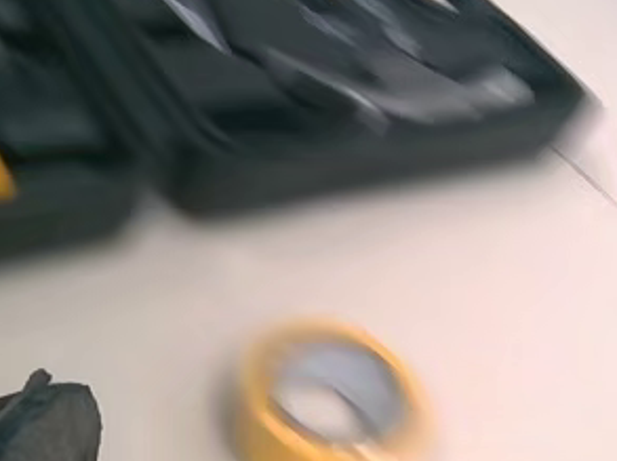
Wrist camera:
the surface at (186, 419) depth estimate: 20.4 cm
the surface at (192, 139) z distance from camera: 24.2 cm
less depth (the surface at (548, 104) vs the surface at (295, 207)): the surface at (295, 207)
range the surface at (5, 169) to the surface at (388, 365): 11.3 cm
